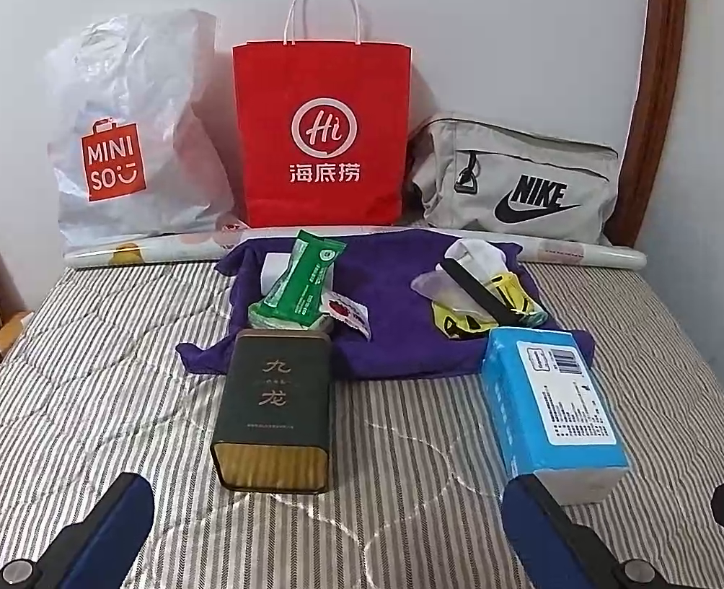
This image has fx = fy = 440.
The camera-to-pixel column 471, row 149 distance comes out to 61 cm.
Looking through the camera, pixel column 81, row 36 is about 42 cm away.
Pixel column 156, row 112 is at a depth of 47 cm.
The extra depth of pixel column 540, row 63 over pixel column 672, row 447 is 29 cm.
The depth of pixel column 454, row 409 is 39 cm.
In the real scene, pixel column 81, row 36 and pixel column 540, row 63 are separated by 70 cm, point to point.
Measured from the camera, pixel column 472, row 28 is 61 cm away.
